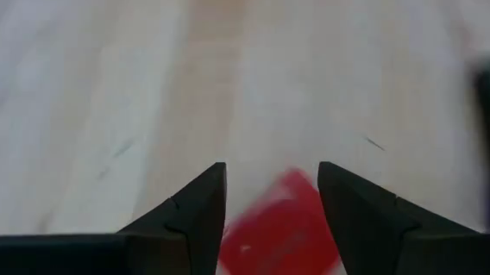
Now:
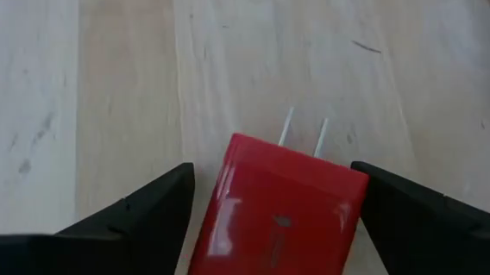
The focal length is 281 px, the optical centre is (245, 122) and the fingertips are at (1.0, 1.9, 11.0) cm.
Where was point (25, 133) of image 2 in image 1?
[111, 147]
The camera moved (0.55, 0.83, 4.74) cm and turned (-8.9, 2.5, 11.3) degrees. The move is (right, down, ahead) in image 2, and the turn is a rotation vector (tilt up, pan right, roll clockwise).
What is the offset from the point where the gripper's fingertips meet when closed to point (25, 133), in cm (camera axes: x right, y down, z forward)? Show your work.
Match in image 1: (111, 147)
Lens distortion: small
With the camera's turn undone = (111, 147) rotated by (8.9, -2.5, -11.3) degrees = (100, 131)
Parallax in x = 100 − 25 = 75 px
Pixels from centre = 100 − 245 = -145 px
Depth = (focal length × move right − pixels from centre × move ahead) / parallax = (281 × 0.55 − (-145) × 4.74) / 75 = (154.55 − (-687.3)) / 75 = 841.85 / 75 = 11.2 cm
Right of the camera = (x − centre x) × depth / focal length = (25 − 245) × 11.2 / 281 = -8.8 cm
Down from the camera = (y − centre y) × depth / focal length = (133 − 122) × 11.2 / 281 = 0.4 cm
Offset = (right, down, depth) − fingertips = (-8.8, 0.4, 11.2) − (1.0, 1.9, 11.0) = (-9.8, -1.5, 0.2) cm
Would the fingertips close on that exact spot? no
